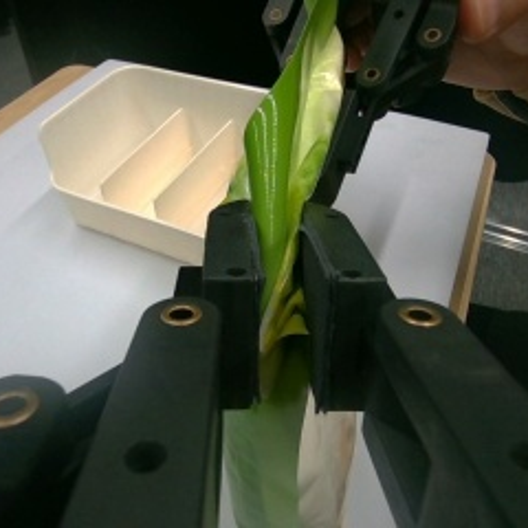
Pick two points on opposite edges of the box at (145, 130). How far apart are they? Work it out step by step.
True size ≈ 16.1 cm
Opposite edges: (108, 234), (167, 71)
Size in the image = sqrt((167 - 108)^2 + (234 - 71)^2) = 173 px
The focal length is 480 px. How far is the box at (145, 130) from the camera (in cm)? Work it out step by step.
Distance = focal length * true size / size in the image = 480 * 16.1 / 173 = 44.7 cm
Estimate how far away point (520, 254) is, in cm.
125.1
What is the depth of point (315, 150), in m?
0.13
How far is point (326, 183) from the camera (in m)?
0.16
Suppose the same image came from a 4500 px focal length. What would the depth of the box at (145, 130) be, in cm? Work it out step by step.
Distance = focal length * true size / size in the image = 4500 * 16.1 / 173 = 418.8 cm
